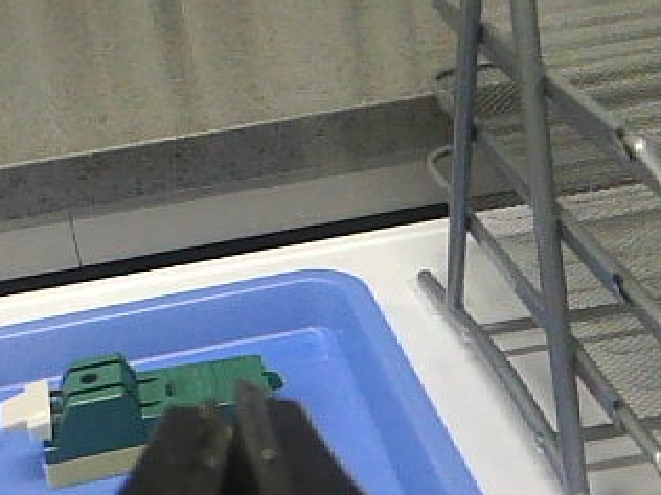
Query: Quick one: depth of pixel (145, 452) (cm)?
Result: 9.9 cm.
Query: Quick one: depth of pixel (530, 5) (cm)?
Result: 40.9 cm.
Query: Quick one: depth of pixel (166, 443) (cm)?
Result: 9.9 cm.
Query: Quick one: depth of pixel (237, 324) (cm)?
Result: 62.1 cm.
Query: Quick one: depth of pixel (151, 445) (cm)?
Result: 10.0 cm.
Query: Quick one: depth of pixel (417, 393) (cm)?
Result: 51.8 cm.
